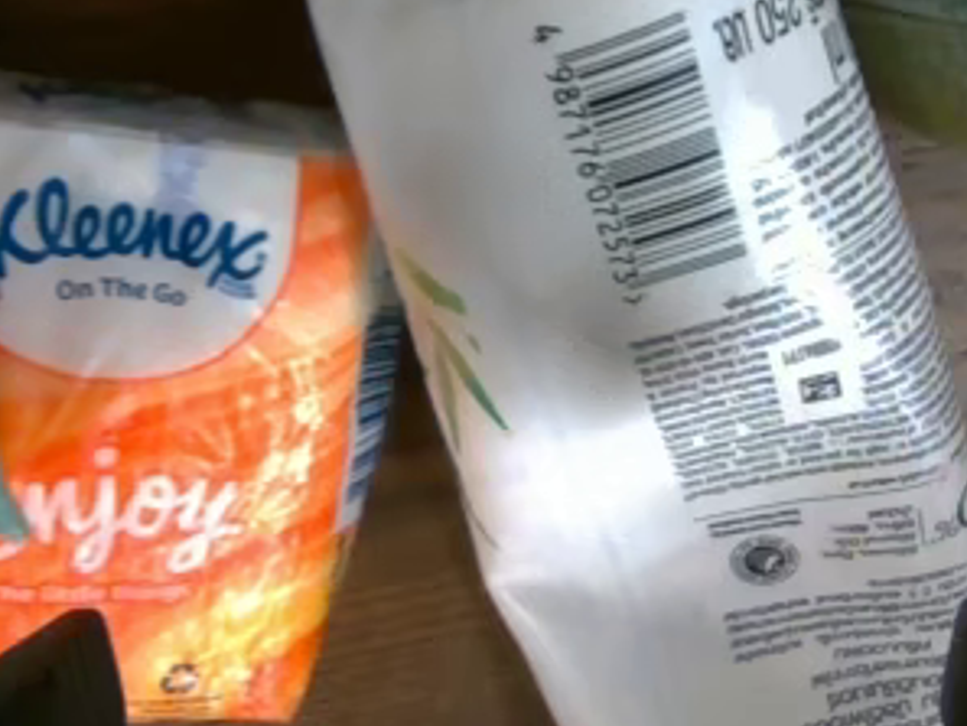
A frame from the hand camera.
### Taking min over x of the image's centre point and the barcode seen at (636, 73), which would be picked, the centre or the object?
the centre

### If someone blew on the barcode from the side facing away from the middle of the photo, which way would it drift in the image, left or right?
left

